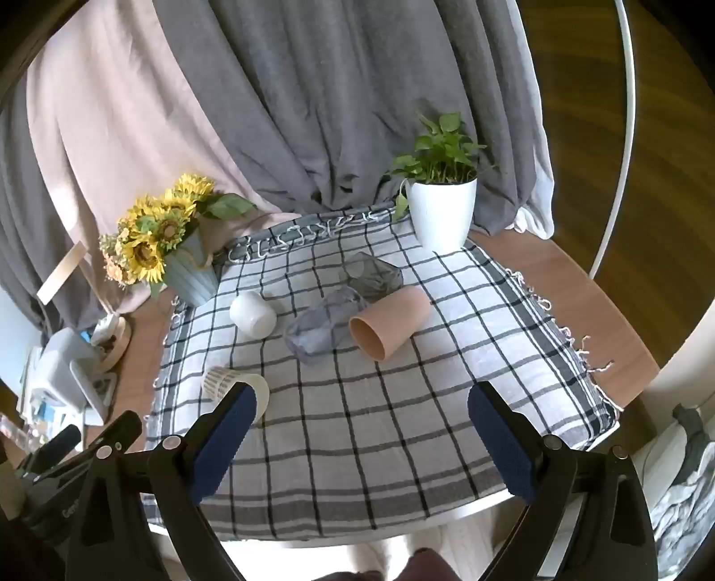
**Question:** what is distance of the spot at <594, 239> to the camera
**Answer:** 15.4 inches

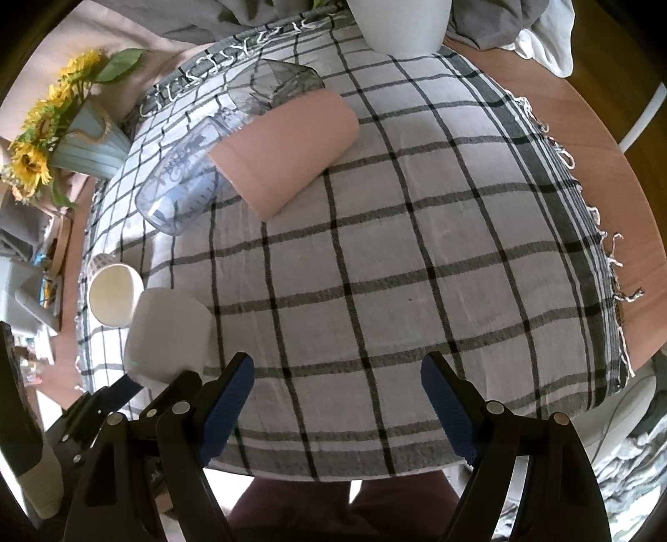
**Question:** what is distance of the spot at <325, 367> to the camera
**Answer:** 6.8 inches

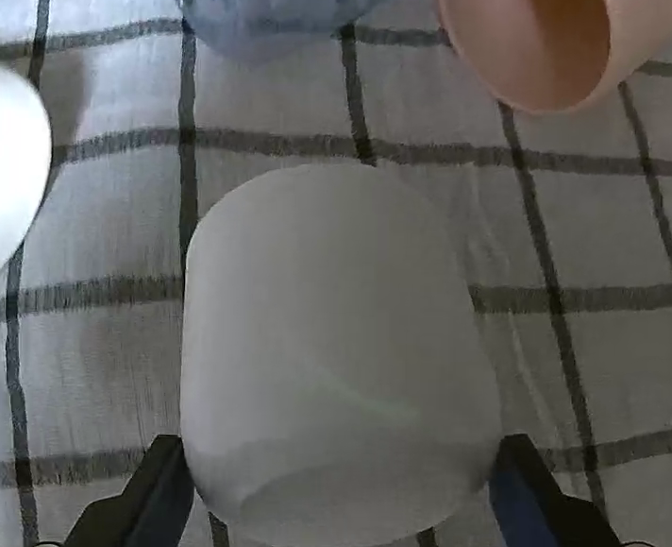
**Question:** what is distance of the spot at <621, 165> to the camera
**Answer:** 8.0 inches

